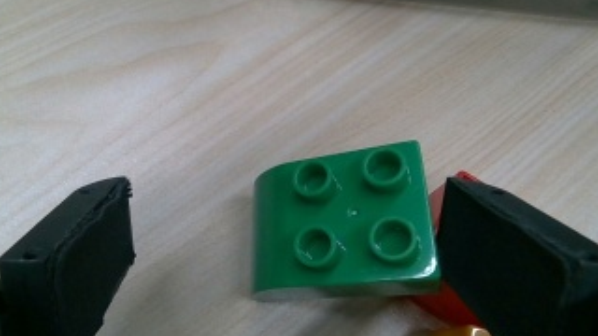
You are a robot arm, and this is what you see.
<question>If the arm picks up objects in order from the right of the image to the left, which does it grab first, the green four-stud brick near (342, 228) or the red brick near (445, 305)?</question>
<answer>The red brick.</answer>
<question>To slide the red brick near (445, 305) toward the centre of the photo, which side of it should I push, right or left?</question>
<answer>Right.</answer>
